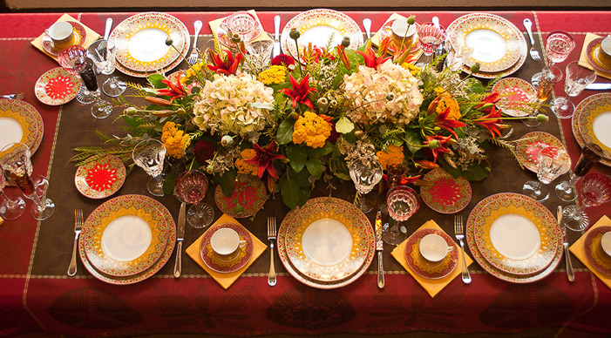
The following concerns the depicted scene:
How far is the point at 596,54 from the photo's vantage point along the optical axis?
6.77ft

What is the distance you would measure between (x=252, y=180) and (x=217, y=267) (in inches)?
14.8

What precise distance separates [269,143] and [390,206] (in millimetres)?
533

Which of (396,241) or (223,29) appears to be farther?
(223,29)

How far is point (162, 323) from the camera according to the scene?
1.70 meters

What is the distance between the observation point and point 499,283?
164 centimetres

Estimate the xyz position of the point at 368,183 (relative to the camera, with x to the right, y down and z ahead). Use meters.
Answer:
(0.24, 0.05, 1.66)

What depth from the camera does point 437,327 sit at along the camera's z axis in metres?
1.73

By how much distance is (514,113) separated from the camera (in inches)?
76.2

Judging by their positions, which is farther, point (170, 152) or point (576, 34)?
point (576, 34)

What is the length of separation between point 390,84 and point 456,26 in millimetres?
840

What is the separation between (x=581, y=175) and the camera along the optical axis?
1750 millimetres

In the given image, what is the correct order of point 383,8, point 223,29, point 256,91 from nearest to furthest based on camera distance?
point 256,91
point 223,29
point 383,8

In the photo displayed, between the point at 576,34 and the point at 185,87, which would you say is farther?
the point at 576,34

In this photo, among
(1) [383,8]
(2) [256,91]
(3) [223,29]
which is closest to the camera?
(2) [256,91]

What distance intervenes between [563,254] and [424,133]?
2.33ft

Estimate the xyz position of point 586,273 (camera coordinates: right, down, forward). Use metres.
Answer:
(1.06, 0.40, 1.64)

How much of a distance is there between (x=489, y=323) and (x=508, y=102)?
957 millimetres

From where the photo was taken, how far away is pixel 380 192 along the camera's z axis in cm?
180

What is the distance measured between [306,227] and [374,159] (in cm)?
38

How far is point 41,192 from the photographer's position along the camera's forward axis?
1.79 meters

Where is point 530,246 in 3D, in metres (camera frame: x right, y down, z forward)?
(0.88, 0.30, 1.70)

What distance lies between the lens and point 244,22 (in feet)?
6.91
